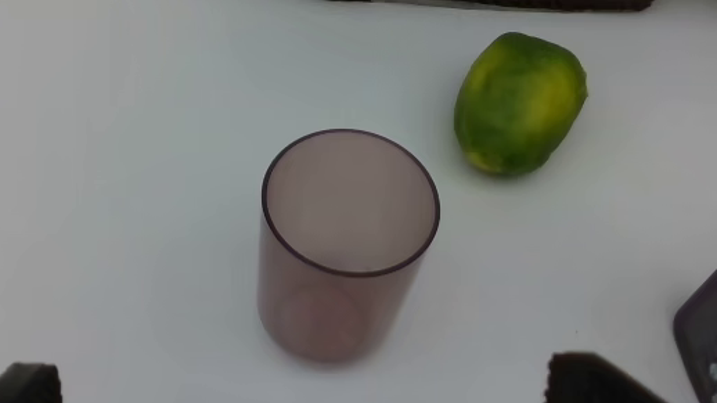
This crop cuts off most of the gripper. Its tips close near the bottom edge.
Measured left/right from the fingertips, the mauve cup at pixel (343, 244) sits 2.7 cm right.
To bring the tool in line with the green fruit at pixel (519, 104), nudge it right.
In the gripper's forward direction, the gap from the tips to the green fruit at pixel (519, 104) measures 30.6 cm.
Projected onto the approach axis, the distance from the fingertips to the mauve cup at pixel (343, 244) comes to 24.2 cm.
